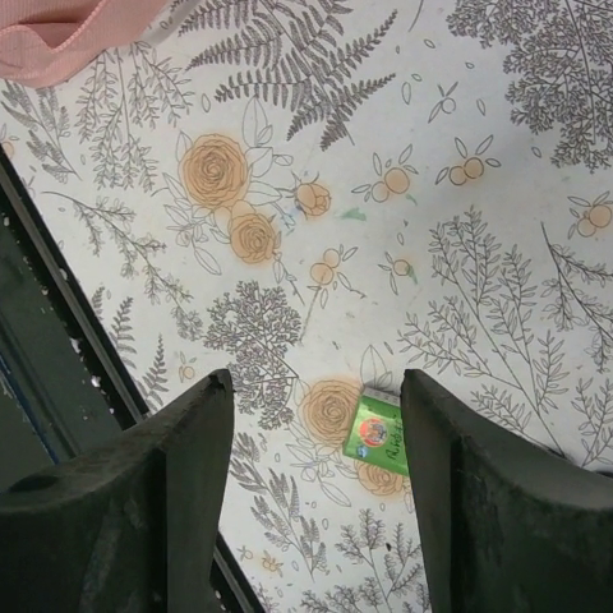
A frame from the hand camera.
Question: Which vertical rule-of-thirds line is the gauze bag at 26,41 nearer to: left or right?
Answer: left

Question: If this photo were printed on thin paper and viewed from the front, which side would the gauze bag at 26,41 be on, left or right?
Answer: left

